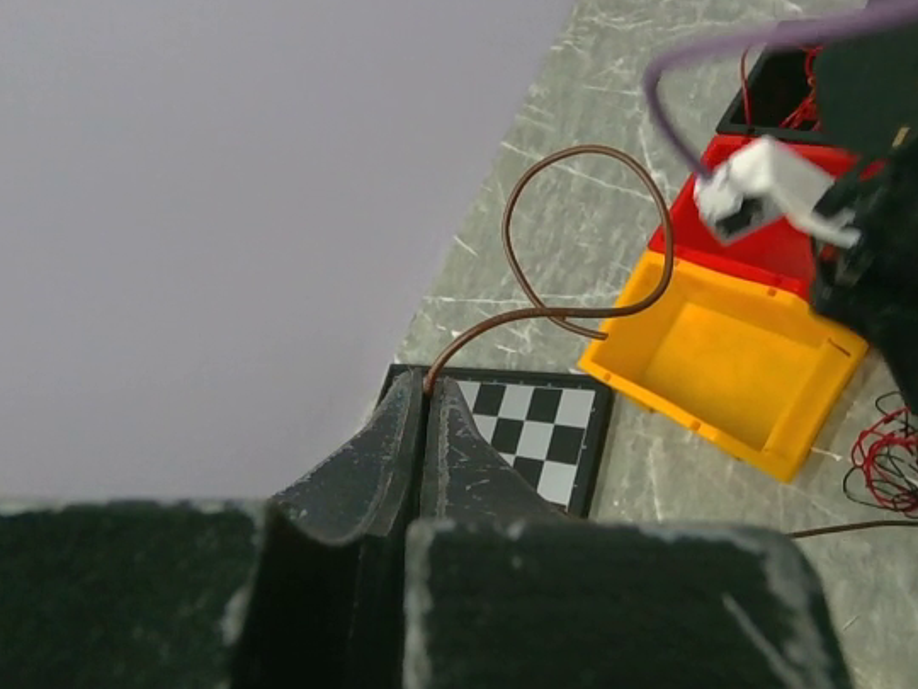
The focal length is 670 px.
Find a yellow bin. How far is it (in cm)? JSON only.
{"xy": [731, 358], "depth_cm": 56.8}
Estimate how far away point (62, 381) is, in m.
0.641
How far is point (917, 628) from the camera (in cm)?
41.3
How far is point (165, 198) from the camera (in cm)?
66.8
